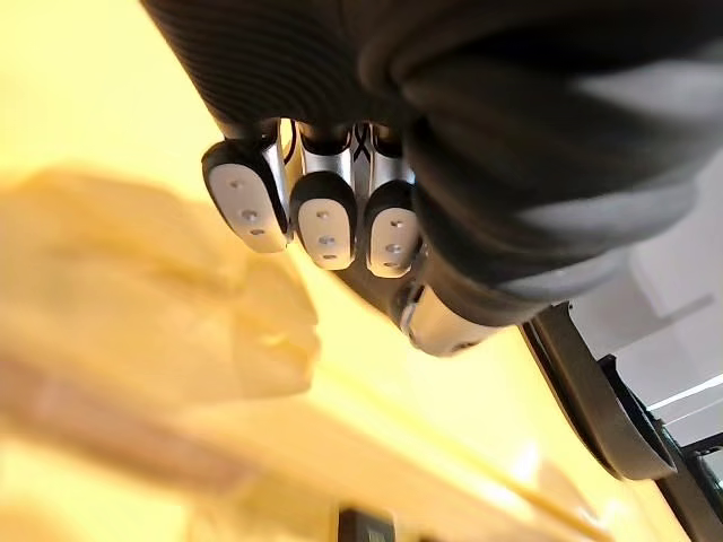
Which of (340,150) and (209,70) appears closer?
(209,70)

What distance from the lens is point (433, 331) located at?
107 millimetres

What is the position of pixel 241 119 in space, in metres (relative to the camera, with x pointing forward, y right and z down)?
(0.084, -0.031, -0.039)

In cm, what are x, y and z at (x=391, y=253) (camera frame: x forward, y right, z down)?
(11.7, 0.7, -0.9)

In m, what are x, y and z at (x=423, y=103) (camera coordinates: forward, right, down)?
(0.056, 0.009, -0.029)

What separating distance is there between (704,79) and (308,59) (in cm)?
6.1

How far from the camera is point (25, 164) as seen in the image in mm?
134

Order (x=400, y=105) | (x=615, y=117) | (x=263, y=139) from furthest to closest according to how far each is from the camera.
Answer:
(x=263, y=139)
(x=400, y=105)
(x=615, y=117)

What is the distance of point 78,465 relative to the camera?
98mm

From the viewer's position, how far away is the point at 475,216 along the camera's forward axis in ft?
0.20

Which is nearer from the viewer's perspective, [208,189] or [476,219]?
[476,219]

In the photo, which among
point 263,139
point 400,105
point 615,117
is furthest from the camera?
point 263,139

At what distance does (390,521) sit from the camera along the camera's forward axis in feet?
0.52

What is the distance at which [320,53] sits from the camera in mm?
63

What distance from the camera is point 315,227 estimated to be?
118 mm

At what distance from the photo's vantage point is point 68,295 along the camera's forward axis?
121 mm

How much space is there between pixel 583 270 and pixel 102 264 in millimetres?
164

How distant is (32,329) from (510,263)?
5.61 inches

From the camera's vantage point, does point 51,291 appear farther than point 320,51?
Yes

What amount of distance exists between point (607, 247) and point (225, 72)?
0.268 ft

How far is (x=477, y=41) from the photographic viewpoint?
4.5 centimetres

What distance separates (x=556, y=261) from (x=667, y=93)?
3.0 centimetres
